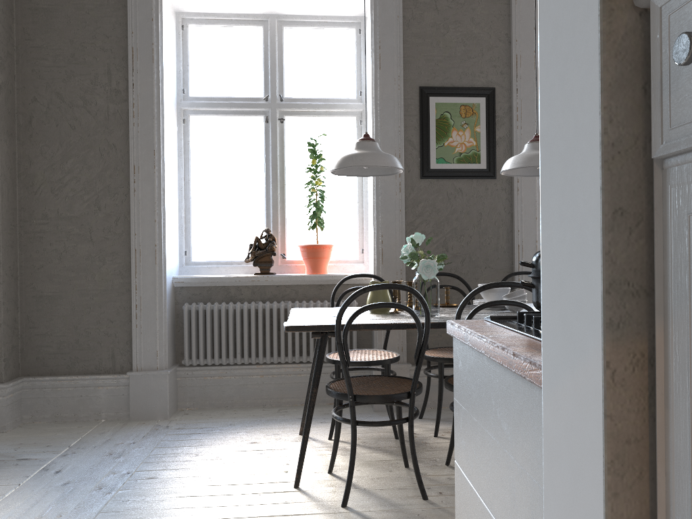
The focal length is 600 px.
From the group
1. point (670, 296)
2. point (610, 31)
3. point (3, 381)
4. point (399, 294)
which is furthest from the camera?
point (3, 381)

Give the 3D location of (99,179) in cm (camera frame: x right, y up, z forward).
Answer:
(-174, 51, 382)

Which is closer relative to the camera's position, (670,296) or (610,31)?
(670,296)

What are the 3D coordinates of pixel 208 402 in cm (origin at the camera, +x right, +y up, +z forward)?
(-111, -98, 408)

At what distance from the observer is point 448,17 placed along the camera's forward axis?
4029 mm

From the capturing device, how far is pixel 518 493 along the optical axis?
1.05 m

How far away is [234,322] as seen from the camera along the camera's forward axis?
13.5ft

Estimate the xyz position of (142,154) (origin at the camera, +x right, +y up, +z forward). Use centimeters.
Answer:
(-146, 67, 382)

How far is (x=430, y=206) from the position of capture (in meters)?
4.02

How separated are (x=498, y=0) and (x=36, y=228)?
337 centimetres

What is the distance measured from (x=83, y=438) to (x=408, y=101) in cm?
288

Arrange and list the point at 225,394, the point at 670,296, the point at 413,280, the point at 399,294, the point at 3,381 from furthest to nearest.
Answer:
the point at 225,394 > the point at 3,381 > the point at 399,294 > the point at 413,280 > the point at 670,296

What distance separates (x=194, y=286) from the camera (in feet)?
13.4

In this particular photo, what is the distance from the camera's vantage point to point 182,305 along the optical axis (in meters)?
4.09

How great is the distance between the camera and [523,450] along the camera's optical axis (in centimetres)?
102

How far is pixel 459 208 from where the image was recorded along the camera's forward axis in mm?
4041

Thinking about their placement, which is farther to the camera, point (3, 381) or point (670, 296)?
point (3, 381)

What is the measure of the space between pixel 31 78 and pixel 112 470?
2.51 metres

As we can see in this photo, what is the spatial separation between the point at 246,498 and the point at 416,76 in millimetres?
2804

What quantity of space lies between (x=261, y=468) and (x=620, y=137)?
2.67m

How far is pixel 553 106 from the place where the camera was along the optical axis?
0.74 metres

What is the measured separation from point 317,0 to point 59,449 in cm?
319

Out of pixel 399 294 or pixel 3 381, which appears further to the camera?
pixel 3 381
